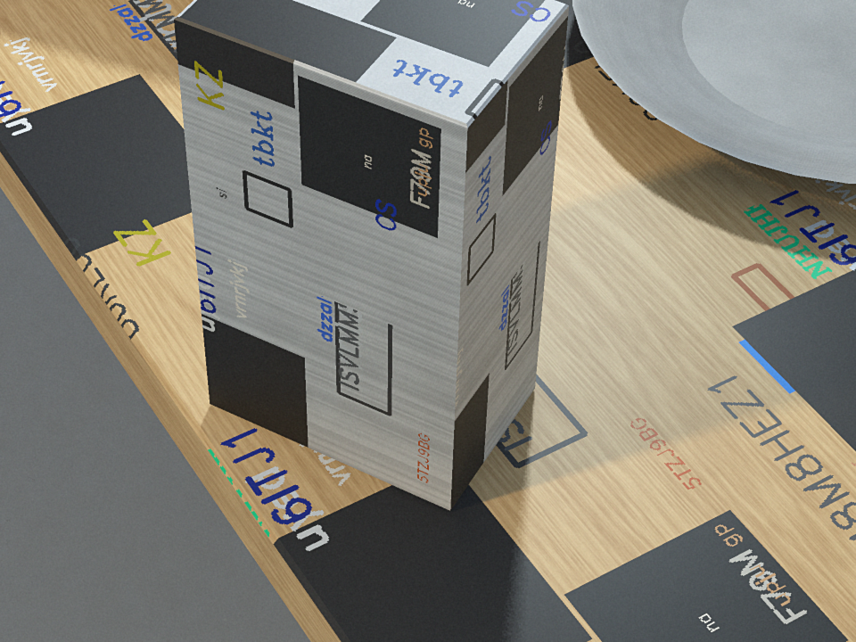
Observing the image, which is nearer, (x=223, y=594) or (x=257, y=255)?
(x=257, y=255)

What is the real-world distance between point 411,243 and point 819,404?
19.1 cm

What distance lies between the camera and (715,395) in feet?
2.25

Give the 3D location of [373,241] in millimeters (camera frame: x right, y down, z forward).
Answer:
(-16, -24, 576)

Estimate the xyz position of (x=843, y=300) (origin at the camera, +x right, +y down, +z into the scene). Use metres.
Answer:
(0.154, -0.008, 0.720)

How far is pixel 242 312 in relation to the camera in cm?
63.2

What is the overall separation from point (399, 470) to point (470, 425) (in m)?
0.03

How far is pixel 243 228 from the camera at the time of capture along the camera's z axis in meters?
0.60

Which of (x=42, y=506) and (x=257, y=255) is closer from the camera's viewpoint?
(x=257, y=255)

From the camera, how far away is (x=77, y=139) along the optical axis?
773mm

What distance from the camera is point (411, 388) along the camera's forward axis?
0.61 metres

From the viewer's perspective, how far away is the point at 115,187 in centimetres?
75.4

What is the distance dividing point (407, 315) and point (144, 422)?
1089 millimetres

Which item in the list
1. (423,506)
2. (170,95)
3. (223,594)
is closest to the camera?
(423,506)

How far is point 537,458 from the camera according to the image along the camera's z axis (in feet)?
2.18

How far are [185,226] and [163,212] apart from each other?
1.2 cm

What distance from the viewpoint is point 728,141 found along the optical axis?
2.466ft
